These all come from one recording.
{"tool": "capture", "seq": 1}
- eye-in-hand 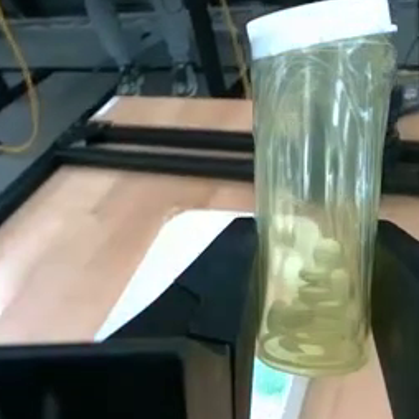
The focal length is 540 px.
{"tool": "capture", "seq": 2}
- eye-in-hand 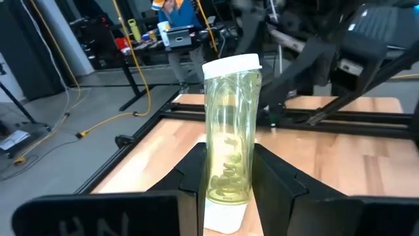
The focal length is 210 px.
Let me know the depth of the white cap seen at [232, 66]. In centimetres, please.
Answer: 9.3
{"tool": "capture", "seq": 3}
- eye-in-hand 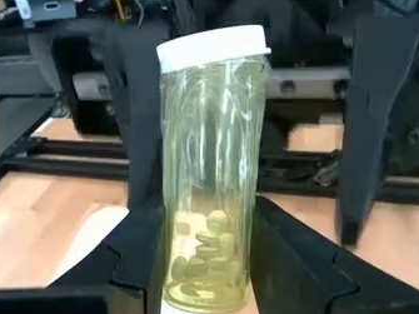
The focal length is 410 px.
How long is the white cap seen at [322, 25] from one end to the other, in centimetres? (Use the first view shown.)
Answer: 2.5
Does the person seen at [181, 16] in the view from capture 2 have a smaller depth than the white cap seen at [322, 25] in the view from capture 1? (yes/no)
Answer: no
